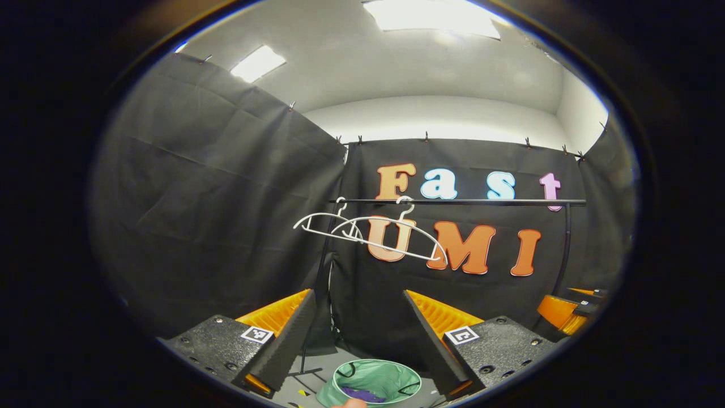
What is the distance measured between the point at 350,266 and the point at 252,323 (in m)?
1.101

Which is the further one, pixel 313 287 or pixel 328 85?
pixel 328 85

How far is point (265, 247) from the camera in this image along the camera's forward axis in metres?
0.826

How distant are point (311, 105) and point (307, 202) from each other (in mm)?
2508

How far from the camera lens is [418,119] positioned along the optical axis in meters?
1.942

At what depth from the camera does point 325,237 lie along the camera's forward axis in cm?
119.7

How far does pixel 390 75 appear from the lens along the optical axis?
1.712 meters

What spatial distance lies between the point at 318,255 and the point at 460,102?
8.259ft

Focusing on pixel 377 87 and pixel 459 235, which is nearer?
pixel 459 235

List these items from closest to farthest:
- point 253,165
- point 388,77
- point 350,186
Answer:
point 253,165, point 350,186, point 388,77

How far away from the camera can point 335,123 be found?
2578 mm

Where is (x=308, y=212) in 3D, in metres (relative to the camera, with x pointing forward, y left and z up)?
(1.107, 0.334, -0.039)

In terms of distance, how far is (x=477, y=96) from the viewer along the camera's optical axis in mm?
1603

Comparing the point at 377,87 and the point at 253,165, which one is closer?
the point at 253,165

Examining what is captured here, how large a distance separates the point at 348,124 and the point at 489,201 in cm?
248.9

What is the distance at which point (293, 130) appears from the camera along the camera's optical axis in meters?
1.031

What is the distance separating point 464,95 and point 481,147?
1609 millimetres

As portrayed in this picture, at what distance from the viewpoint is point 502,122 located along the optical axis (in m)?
1.368

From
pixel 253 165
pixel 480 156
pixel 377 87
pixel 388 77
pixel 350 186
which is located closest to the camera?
pixel 253 165

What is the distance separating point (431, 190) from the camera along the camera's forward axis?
1010 millimetres

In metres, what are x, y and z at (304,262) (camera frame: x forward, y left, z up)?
(1.021, 0.351, -0.388)

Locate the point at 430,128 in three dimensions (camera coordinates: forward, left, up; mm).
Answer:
(1834, -806, 1034)

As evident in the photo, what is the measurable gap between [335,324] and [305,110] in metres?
3.503
